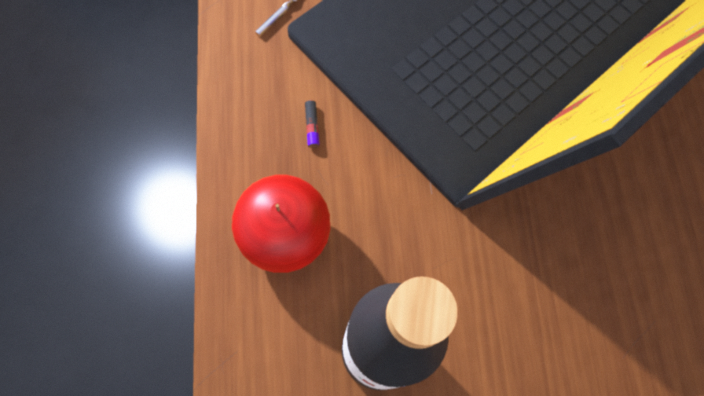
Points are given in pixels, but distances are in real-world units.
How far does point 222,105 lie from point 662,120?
41.8 centimetres

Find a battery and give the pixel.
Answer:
[312, 124]

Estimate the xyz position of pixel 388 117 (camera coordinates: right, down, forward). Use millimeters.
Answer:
(33, -74, 531)

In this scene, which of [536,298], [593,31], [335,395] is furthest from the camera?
[593,31]

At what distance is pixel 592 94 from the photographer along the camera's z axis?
1.563 feet

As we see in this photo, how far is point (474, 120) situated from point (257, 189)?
0.702ft

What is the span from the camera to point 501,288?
49.6cm

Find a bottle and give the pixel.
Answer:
[399, 333]

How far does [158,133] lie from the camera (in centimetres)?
153.2

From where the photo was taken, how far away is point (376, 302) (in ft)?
1.056

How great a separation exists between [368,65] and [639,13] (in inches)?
11.03

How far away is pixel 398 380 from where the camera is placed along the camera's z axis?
328 millimetres

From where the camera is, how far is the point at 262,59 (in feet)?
1.833

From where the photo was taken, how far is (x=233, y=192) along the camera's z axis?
51.3 cm

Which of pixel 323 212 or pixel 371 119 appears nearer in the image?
pixel 323 212

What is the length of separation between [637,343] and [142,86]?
1419 mm

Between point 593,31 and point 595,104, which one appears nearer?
point 595,104

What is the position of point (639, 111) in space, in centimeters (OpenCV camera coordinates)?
(14.8, -4.4, 30.0)

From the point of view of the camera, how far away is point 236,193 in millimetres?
513
